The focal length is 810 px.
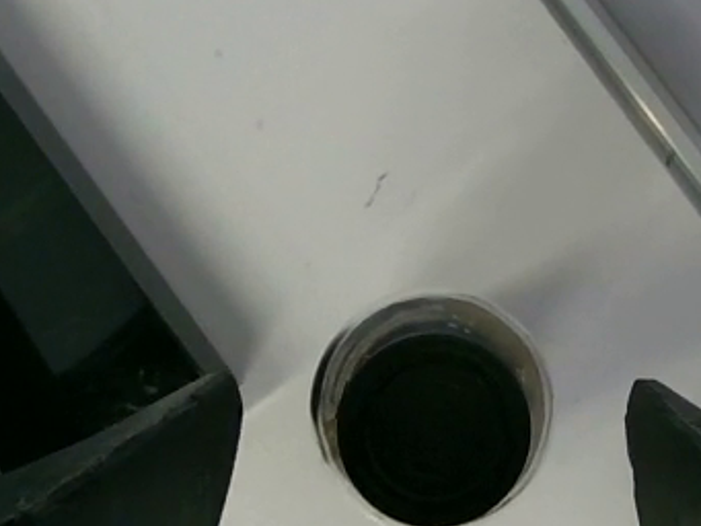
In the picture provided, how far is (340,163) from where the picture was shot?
394 mm

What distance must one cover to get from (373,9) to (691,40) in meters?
0.15

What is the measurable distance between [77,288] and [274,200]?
0.10m

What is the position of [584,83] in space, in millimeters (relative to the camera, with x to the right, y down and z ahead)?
(114, -88, 387)

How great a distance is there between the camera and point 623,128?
1.254 ft

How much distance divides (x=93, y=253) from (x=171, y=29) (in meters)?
0.12

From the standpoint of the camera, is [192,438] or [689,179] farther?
[689,179]

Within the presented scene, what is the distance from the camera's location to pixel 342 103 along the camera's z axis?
0.40m

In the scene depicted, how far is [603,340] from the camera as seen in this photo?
14.60 inches

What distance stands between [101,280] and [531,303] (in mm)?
201

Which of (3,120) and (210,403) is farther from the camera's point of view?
(3,120)

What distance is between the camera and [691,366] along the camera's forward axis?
36.5 centimetres

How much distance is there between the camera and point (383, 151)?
1.289ft

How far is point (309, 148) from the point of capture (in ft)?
1.30

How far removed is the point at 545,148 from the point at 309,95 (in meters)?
0.12

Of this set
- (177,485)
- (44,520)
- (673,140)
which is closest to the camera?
(44,520)

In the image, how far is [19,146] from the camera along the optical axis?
1.335 ft

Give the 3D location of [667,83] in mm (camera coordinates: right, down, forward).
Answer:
(164, -94, 407)

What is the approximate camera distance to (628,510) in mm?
359

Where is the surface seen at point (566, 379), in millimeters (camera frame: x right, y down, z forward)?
(101, 55, 370)

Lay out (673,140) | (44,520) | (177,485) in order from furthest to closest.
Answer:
(673,140) → (177,485) → (44,520)

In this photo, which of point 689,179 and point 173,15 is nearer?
point 689,179

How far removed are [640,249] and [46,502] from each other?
0.33m
